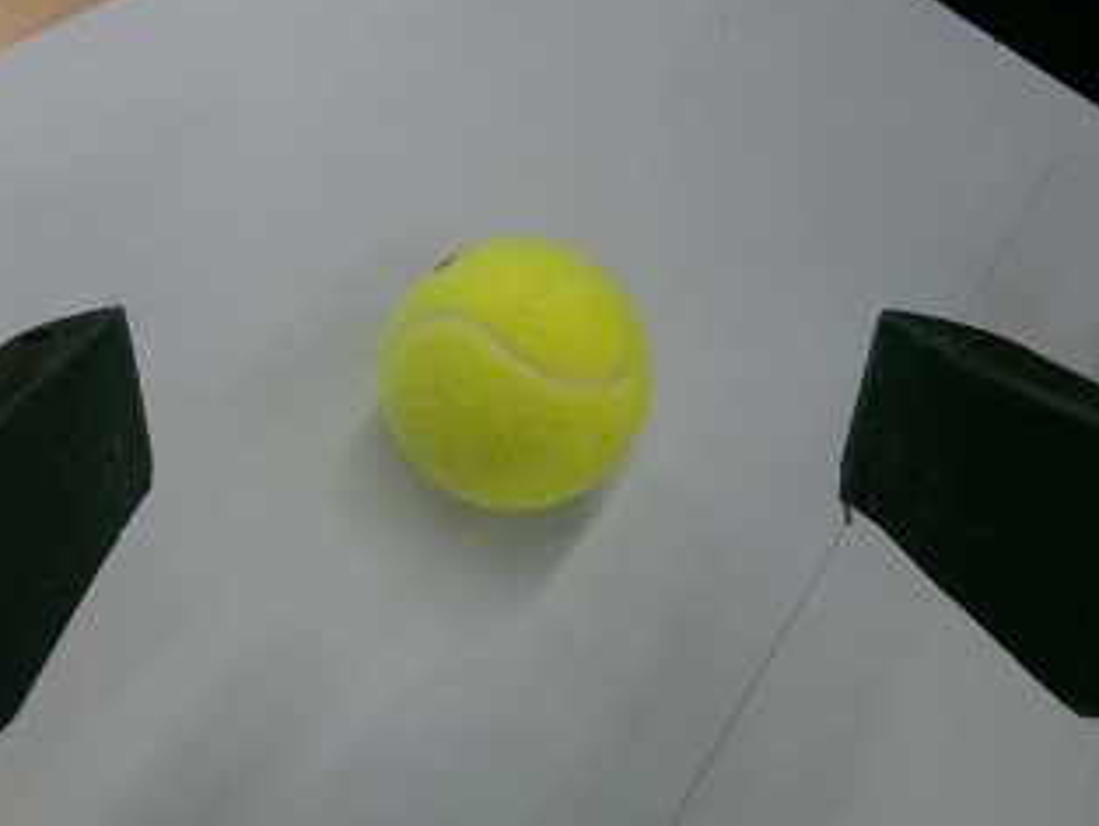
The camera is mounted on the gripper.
Question: Find the depth of the yellow-green tennis ball near x=516, y=379. Use a full sentence.
Answer: The yellow-green tennis ball near x=516, y=379 lies at roughly 16.2 centimeters from the camera.

Question: I'm curious how wide the yellow-green tennis ball near x=516, y=379 is. Use a full sentence.
Answer: To fit around the yellow-green tennis ball near x=516, y=379, the fingers should spread 6.2 centimeters.

